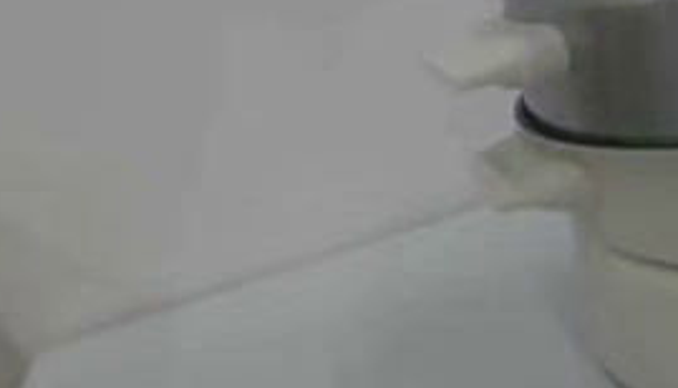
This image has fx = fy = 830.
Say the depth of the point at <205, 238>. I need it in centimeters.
74.6 centimeters
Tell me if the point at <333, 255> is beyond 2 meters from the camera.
no
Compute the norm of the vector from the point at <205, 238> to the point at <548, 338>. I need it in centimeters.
33.2 centimeters
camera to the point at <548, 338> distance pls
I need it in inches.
20.7 inches
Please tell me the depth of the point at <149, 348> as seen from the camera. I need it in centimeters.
67.2 centimeters
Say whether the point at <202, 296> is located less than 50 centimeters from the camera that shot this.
no
